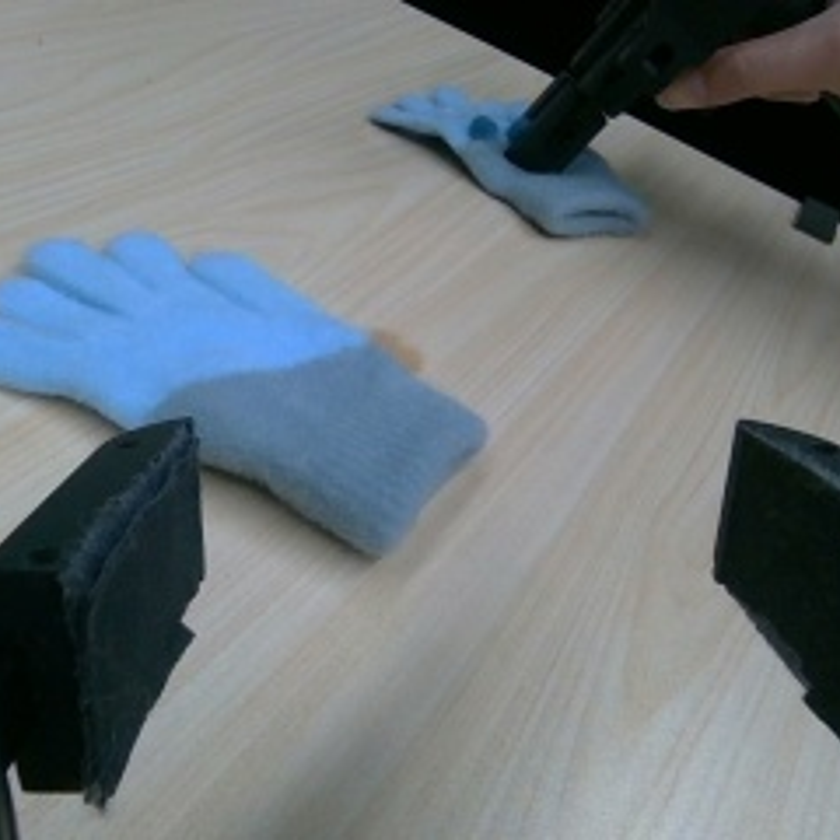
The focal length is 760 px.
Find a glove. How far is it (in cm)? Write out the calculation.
Position in the image: (131, 330)
Opposite edges: (13, 277), (455, 471)
Apparent size = √((455 - 13)² + (471 - 277)²) = 483 px
Real size ≈ 13.2 cm
Distance from the camera = focal length · real size / apparent size = 760 · 13.2 / 483 = 20.8 cm
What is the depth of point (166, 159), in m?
0.281
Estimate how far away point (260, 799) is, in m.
0.137
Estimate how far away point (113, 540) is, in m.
0.073
